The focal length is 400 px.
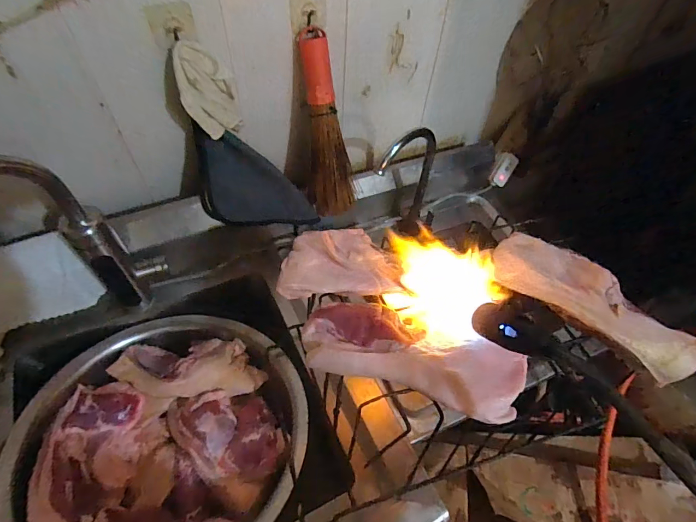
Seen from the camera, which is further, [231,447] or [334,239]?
[231,447]

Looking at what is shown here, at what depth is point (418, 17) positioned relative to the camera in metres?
0.698

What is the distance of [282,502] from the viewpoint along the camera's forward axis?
554 mm

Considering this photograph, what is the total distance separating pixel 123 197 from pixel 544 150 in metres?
1.155

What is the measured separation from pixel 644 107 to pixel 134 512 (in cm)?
144.7

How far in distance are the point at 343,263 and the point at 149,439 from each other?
47.1cm

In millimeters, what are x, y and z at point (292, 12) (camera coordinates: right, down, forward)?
(-86, -382, 607)

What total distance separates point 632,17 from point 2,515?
5.062 ft

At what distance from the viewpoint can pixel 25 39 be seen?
1.599 feet

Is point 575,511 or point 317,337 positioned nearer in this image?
point 317,337

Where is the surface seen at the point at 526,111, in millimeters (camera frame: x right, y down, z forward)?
(421, -352, 931)

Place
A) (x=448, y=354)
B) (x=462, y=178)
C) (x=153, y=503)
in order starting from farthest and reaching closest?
(x=462, y=178), (x=153, y=503), (x=448, y=354)

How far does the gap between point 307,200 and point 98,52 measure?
38.2 cm

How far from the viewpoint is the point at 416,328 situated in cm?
43.1

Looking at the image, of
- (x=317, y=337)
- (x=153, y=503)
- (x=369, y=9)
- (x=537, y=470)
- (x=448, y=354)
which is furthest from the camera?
(x=537, y=470)

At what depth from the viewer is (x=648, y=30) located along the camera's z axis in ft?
3.242

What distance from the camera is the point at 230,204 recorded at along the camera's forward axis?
0.697 m

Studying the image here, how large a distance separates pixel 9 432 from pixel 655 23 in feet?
5.104

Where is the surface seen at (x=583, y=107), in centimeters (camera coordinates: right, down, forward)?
(67.7, -44.0, 113.5)

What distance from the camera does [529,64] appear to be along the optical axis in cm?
85.3

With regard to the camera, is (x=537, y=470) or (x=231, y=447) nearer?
(x=231, y=447)

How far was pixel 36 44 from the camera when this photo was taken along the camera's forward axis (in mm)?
497

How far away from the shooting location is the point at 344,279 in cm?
44.1
